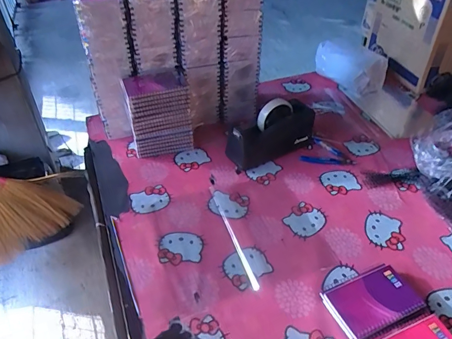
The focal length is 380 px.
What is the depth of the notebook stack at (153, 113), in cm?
87.7
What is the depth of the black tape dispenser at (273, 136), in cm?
87.0
